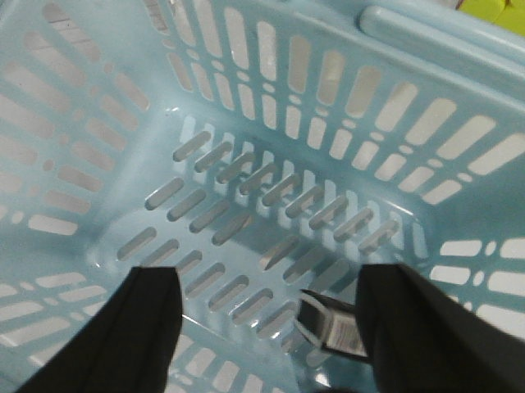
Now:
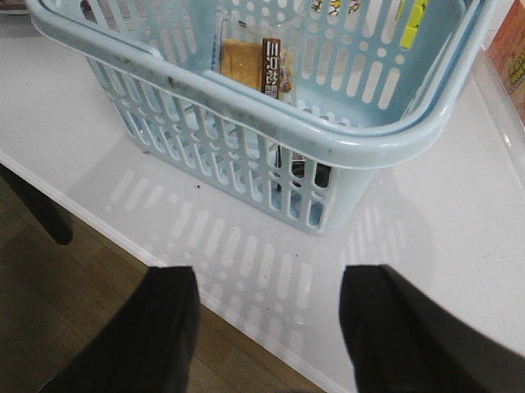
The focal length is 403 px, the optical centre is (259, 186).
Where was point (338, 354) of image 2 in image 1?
out of view
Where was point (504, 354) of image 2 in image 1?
on the gripper
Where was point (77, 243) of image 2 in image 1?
hidden
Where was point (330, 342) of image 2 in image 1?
out of view
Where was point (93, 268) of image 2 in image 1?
hidden
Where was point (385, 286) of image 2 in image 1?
on the gripper
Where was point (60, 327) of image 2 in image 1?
hidden
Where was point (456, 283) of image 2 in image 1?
out of view
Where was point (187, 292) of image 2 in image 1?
on the gripper
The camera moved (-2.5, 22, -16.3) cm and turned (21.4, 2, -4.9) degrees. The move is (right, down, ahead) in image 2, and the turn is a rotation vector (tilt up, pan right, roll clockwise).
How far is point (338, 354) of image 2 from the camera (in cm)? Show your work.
Same point in image 1: out of view, so can't triangulate
Depth: about 33.8 cm
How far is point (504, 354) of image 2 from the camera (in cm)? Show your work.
Same point in image 1: it moves with the camera, so can't triangulate
Depth: about 7.1 cm
